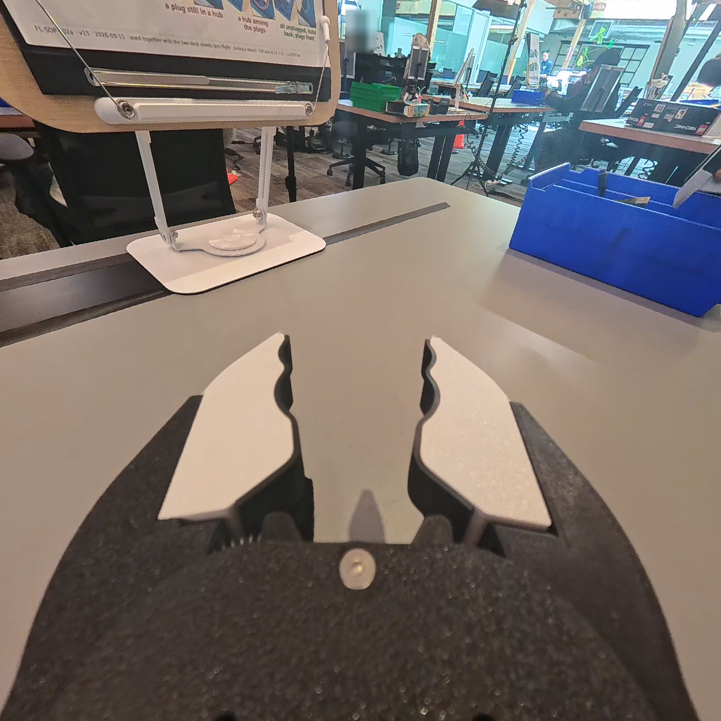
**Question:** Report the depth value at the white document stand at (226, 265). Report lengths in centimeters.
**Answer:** 37.9 cm

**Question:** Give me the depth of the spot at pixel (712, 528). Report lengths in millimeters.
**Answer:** 201 mm

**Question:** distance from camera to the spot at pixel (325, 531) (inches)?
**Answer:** 7.1 in

